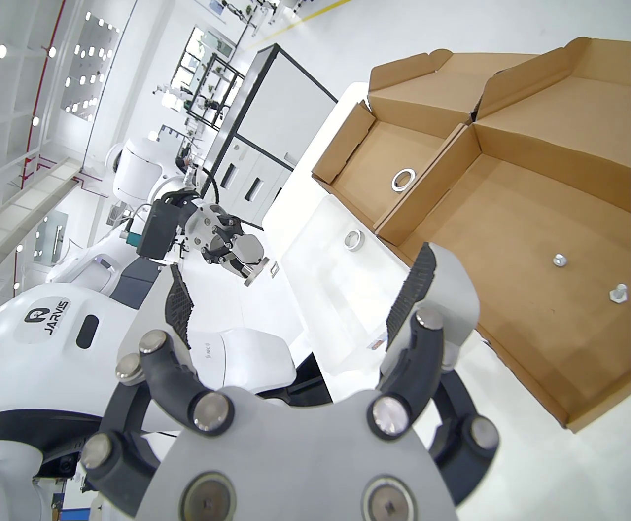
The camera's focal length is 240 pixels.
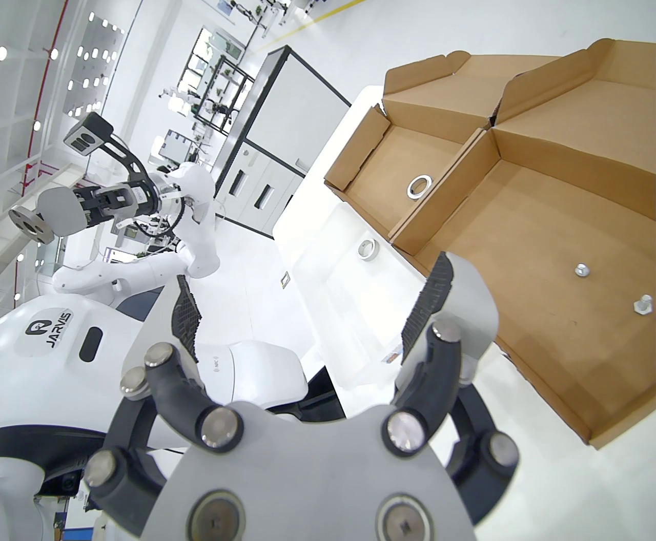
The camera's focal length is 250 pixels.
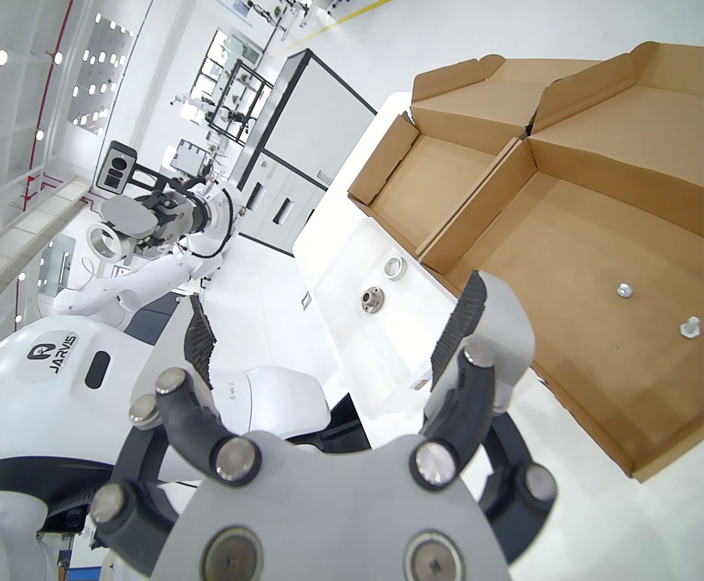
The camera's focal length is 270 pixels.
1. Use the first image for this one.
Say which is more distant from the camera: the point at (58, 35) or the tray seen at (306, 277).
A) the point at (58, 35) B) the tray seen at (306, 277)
A
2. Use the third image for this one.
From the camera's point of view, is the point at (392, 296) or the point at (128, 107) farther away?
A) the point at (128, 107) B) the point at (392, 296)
A
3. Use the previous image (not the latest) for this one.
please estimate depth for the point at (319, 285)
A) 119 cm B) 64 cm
B
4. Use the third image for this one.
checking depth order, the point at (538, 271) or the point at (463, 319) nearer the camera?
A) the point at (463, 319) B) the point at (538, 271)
A
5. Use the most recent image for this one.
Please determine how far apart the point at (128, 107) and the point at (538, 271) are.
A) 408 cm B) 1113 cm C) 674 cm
C
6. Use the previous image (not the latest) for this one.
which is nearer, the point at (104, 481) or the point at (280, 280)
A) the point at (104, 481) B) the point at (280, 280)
A
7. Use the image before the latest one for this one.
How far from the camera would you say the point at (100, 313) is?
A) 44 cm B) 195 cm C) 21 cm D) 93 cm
A
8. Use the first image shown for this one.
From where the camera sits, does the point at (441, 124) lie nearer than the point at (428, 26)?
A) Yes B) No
A
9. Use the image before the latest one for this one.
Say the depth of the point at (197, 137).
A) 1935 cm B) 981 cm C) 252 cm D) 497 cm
D
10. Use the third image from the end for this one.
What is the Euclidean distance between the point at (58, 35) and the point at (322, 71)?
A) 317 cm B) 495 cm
B
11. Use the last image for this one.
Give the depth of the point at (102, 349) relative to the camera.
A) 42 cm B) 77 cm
A
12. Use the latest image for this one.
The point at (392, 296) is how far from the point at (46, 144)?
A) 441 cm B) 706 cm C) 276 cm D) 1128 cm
B
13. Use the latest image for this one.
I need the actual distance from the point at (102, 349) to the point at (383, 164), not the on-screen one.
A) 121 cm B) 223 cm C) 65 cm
C
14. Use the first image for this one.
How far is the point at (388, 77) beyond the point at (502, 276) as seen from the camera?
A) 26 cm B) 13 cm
A
